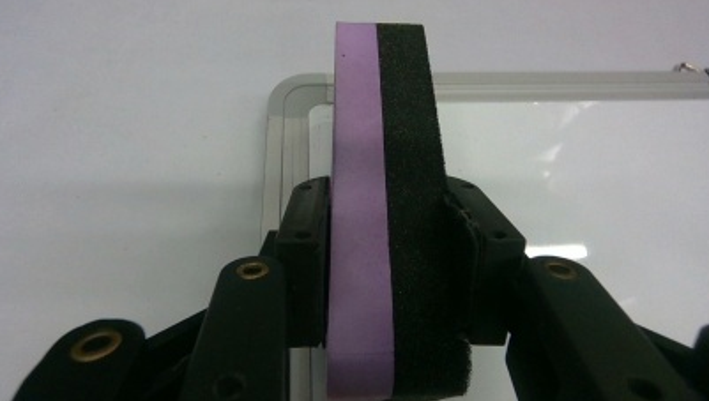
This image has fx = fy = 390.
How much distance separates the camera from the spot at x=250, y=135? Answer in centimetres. Approximately 17.0cm
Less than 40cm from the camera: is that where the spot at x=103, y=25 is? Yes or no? Yes
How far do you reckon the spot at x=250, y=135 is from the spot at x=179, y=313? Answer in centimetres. Approximately 8.0cm
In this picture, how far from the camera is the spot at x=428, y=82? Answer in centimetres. Approximately 9.7cm
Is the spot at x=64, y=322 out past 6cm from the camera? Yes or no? Yes
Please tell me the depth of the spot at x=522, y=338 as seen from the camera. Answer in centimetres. Approximately 6.9cm
